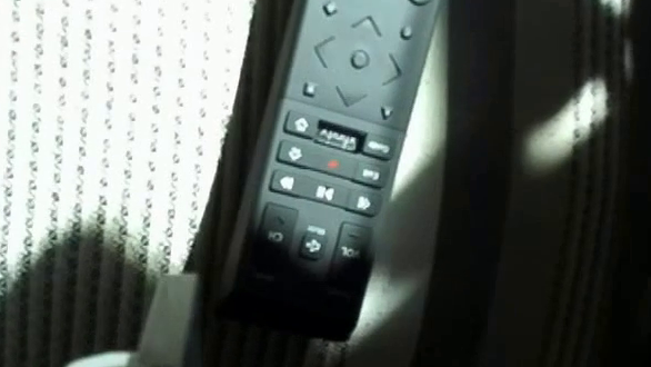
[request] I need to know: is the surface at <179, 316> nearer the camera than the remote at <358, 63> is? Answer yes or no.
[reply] Yes.
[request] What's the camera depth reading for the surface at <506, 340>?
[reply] 29 centimeters, roughly.
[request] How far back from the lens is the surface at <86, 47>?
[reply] Depth: 25 centimeters.
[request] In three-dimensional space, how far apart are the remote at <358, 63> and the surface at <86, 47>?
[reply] Around 8 centimeters.
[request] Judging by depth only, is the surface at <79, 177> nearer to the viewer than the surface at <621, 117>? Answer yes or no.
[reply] Yes.
